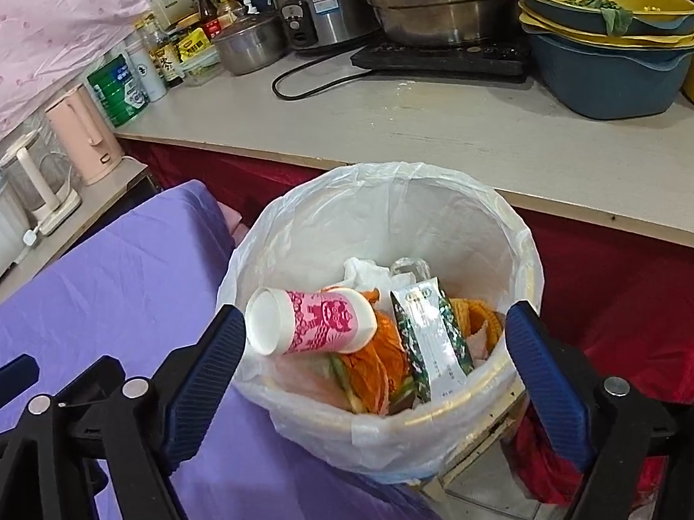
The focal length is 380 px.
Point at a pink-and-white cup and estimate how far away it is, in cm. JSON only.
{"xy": [310, 318], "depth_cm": 26.3}
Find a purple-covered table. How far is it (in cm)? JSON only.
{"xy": [140, 288], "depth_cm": 39.6}
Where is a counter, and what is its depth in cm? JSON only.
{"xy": [494, 142], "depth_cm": 38.6}
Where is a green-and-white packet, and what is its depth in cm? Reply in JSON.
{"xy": [431, 343], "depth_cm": 31.5}
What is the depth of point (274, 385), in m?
0.245
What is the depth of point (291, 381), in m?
0.265
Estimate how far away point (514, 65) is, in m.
0.436
